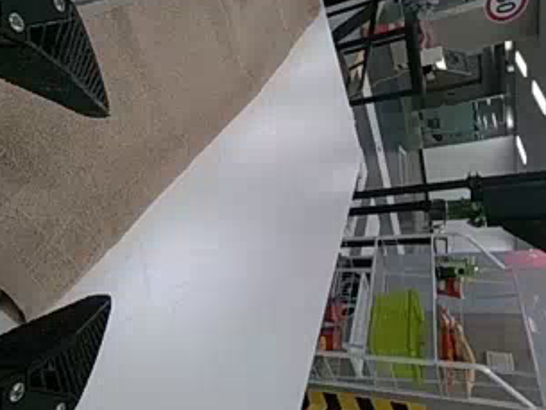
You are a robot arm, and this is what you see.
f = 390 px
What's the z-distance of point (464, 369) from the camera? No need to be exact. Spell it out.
One thousand four hundred fifty-eight millimetres
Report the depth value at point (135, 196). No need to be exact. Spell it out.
Three hundred twenty-seven millimetres
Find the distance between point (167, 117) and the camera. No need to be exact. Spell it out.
Three hundred seventy-one millimetres
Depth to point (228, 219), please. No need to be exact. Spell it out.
Four hundred seventy millimetres
